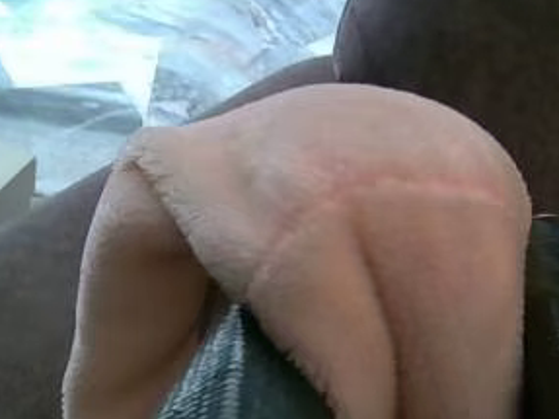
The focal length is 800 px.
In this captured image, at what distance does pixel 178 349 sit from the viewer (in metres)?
0.096

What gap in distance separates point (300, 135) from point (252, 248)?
0.014 metres

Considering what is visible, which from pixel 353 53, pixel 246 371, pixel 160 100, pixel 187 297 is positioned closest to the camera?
pixel 246 371

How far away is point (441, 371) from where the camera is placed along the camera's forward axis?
0.202 ft

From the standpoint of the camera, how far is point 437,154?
0.235 ft

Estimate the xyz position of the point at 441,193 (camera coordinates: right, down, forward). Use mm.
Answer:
(14, -1, 67)

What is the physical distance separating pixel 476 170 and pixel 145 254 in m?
0.035

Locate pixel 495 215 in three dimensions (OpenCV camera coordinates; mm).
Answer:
(19, 0, 69)

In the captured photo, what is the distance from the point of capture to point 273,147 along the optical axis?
7.4 cm

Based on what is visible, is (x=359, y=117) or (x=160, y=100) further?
(x=160, y=100)

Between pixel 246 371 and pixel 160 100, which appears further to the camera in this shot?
pixel 160 100

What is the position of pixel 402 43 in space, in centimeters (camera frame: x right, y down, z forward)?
(8.0, -10.8, 50.5)

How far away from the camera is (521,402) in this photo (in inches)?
2.47

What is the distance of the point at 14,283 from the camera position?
0.339 m

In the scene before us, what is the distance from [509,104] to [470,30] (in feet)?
0.169

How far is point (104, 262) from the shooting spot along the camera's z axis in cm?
8.8

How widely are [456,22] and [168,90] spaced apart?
1.073 meters

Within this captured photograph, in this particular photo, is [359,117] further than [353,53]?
No

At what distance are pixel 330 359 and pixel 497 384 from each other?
0.014 meters

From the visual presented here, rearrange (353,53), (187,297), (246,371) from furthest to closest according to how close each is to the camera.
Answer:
(353,53)
(187,297)
(246,371)

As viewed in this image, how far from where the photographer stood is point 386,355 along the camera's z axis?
0.062 meters

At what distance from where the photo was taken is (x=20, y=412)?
0.289m

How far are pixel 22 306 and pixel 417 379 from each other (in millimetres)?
291
